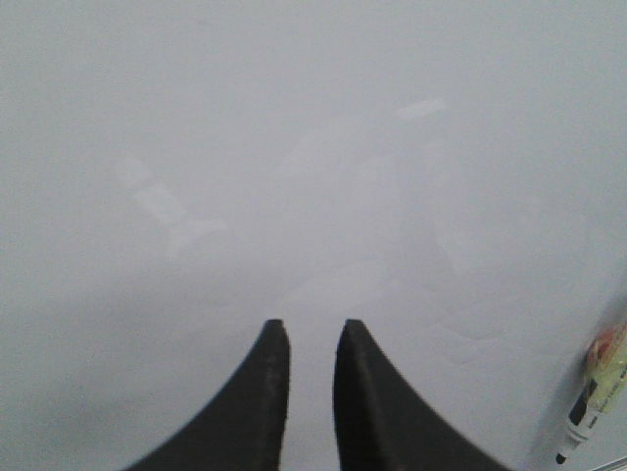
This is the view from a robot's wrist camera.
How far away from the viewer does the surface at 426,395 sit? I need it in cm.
The camera is 25.3 cm from the surface at 426,395.

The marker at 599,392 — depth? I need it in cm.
Roughly 25.4 cm.

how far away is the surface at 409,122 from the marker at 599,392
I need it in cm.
About 18.0 cm, straight-line.

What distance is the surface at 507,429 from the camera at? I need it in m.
Roughly 0.277 m from the viewpoint.

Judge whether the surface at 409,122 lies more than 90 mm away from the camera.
Yes

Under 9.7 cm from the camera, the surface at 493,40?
No

